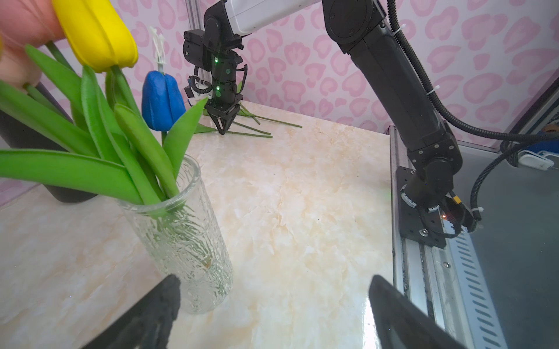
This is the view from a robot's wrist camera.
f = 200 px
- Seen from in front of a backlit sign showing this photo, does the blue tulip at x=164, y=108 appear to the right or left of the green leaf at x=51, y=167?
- right
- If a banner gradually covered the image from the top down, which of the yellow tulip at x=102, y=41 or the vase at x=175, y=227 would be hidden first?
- the yellow tulip
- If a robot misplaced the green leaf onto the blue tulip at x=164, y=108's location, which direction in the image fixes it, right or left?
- left
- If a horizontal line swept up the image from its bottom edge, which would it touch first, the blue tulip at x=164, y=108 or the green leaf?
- the green leaf
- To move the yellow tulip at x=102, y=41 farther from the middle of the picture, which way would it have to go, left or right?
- left
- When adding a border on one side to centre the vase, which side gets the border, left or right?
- left
